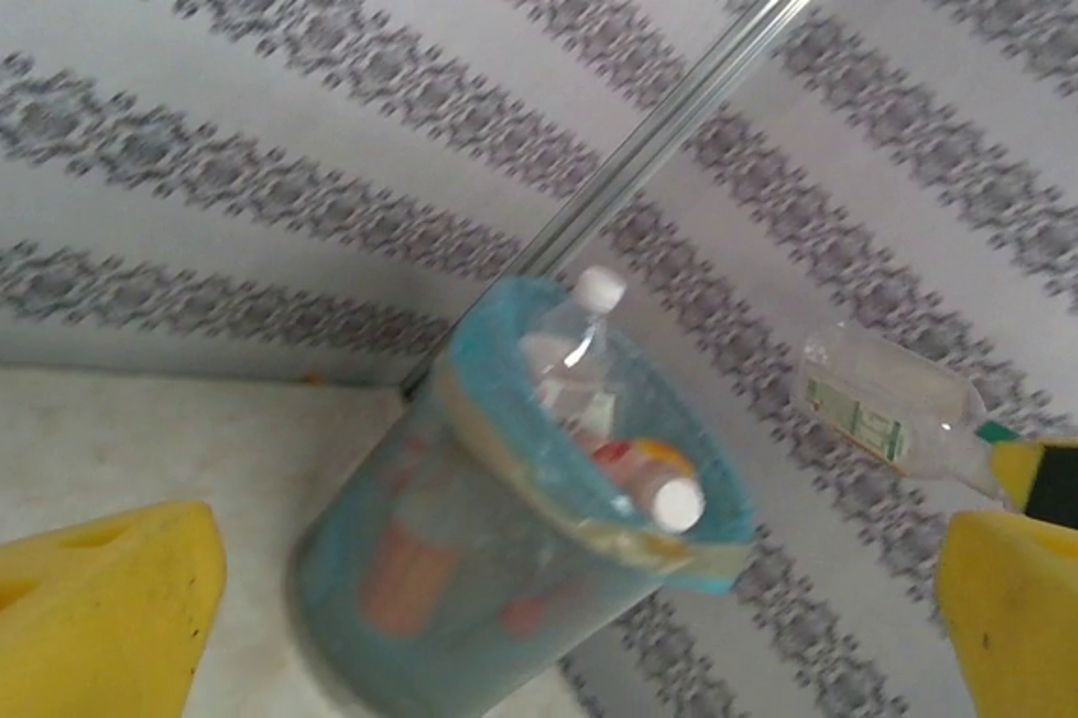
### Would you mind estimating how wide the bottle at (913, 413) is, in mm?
About 65 millimetres

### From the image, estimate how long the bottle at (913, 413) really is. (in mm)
About 122 millimetres

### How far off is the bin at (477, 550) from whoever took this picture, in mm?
About 475 millimetres

